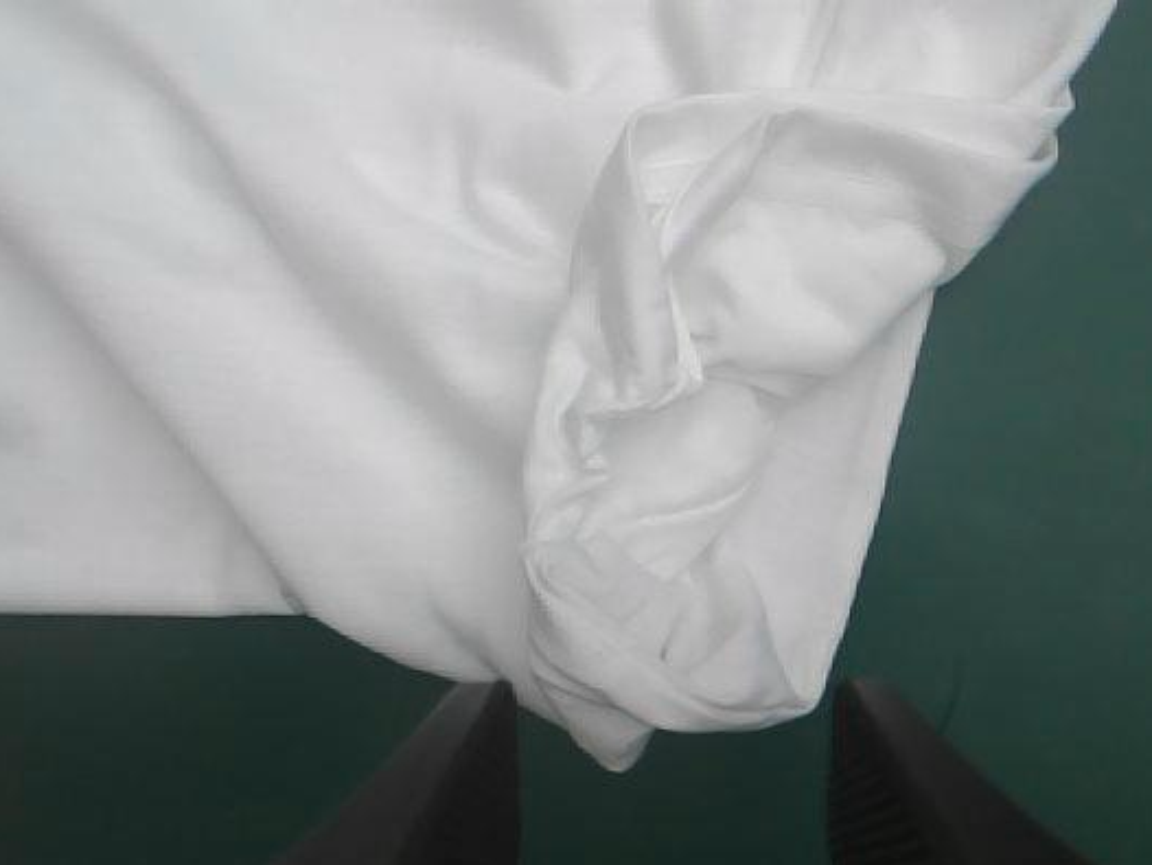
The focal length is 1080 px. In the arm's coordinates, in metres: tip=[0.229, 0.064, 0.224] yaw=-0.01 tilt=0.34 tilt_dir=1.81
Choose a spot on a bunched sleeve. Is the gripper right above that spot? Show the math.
Bunched sleeve: at (677, 548)
Where the gripper would land: (705, 596)
Error right in the picture ≈ -0.007 m
Error up in the picture ≈ 0.011 m
Picture right, in the arm's axes = (cos(yaw), sin(yaw)) = (cos(-0.01), sin(-0.01)) = (1.000, -0.010)
Picture up, in the arm's axes = (-sin(yaw), cos(yaw)) = (0.010, 1.000)
Move = error right * picture right + error up * picture up = -0.007 * (1.000, -0.010) + 0.011 * (0.010, 1.000) = (-0.007, 0.011) m
Target = tip + move = (0.229, 0.064) + (-0.007, 0.011) = (0.222, 0.075) m
Distance to move = sqrt((-0.007)^2 + 0.011^2) = 0.013 m
Lined up (within 0.02 m)? 0.013 < 0.02, so yes
